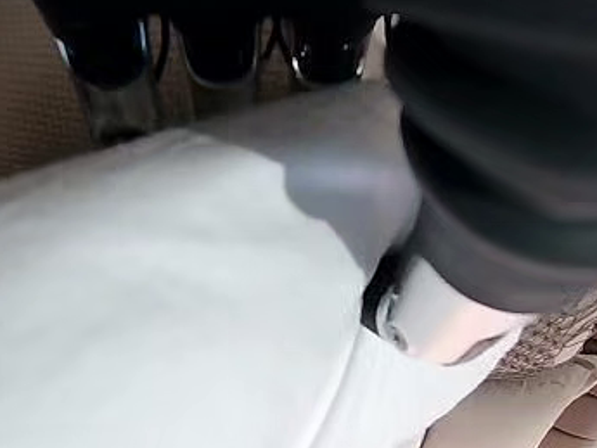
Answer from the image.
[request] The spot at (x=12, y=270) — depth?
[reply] 8.5 cm
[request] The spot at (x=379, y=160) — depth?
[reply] 11.6 cm
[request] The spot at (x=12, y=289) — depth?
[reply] 8.5 cm
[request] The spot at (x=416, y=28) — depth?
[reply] 7.0 cm
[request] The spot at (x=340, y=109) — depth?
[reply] 12.0 cm
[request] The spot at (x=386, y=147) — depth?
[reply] 11.8 cm
